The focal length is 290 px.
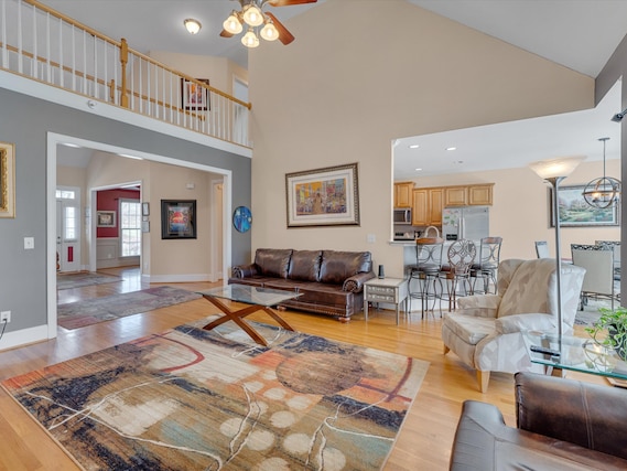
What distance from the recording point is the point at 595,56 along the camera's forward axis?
9.63 feet

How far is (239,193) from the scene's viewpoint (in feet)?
19.2

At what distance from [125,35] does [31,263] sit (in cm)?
536

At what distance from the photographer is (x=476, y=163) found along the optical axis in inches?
247

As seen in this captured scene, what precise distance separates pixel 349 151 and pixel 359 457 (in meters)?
4.25

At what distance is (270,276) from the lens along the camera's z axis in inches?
211

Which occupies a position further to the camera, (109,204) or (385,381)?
(109,204)

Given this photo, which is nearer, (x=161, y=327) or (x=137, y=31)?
(x=161, y=327)

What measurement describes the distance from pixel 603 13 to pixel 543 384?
299cm

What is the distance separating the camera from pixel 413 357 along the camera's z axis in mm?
2913

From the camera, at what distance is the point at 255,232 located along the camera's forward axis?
6.08 m

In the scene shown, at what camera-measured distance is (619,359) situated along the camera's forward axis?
1626mm

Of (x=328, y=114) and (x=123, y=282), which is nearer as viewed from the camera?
(x=328, y=114)

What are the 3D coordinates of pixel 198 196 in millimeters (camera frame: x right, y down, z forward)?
(-2867, -960, 7188)

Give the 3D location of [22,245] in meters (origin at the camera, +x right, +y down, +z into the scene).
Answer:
(-3.24, 0.11, 3.17)

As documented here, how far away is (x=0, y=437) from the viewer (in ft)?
5.70

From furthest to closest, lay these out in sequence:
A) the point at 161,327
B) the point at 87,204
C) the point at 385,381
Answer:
1. the point at 87,204
2. the point at 161,327
3. the point at 385,381

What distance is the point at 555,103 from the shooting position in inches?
136

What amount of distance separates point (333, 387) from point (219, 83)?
7042mm

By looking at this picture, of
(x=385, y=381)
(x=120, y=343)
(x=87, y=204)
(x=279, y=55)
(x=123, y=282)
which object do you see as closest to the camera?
(x=385, y=381)

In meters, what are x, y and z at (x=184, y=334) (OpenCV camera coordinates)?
(-1.55, 1.19, 3.45)

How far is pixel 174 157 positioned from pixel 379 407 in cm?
459

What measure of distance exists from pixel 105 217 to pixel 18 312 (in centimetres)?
726
